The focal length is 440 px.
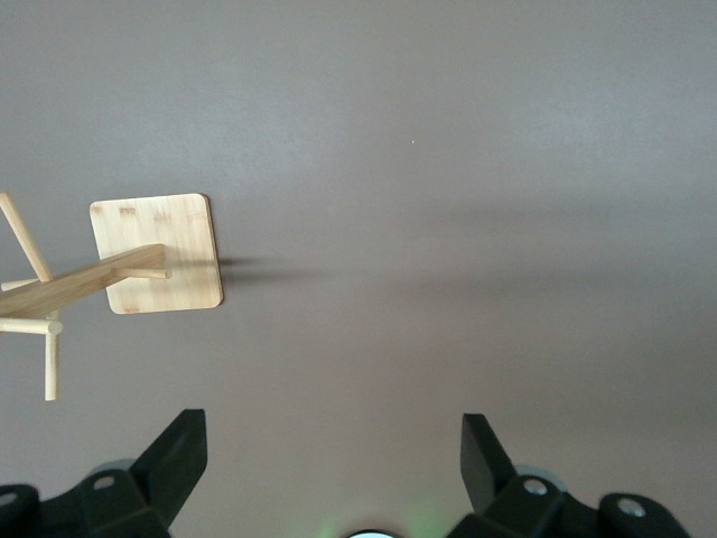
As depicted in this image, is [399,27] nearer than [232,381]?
Yes

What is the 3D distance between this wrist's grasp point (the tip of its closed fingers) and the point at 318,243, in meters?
0.45

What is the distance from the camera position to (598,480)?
67.1cm

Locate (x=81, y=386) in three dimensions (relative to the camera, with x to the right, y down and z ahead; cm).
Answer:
(-42.2, 16.9, 64.6)

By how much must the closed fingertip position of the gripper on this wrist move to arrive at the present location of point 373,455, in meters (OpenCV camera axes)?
(0.028, 0.217, 0.502)

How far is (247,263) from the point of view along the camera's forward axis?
60.3cm

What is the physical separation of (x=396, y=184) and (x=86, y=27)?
435mm

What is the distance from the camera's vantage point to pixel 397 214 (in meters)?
0.59

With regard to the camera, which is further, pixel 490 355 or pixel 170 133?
pixel 490 355

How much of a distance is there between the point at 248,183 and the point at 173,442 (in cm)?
49.1

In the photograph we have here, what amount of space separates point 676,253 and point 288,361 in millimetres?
564

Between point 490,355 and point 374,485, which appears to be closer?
point 490,355

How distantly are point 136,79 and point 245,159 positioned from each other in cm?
17.0

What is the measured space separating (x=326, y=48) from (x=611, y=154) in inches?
15.46

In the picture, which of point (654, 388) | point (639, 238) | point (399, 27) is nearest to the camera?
point (399, 27)

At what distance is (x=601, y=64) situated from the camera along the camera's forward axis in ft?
1.78

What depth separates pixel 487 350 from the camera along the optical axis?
627mm

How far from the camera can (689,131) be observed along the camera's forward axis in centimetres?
55.8

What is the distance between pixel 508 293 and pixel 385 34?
1.233ft

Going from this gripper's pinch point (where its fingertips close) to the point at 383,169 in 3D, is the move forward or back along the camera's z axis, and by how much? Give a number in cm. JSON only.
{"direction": "forward", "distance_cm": 40.9}

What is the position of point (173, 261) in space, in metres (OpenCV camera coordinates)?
(-0.260, -0.017, 0.595)

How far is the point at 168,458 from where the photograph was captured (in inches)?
4.85

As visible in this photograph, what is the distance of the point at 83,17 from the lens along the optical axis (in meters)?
0.54

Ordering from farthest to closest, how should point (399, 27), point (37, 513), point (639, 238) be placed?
point (639, 238)
point (399, 27)
point (37, 513)

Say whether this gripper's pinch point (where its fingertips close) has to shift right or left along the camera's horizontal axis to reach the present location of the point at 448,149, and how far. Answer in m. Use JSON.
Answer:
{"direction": "right", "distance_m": 0.123}

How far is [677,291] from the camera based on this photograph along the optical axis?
605mm

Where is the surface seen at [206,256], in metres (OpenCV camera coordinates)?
(-0.213, -0.024, 0.593)
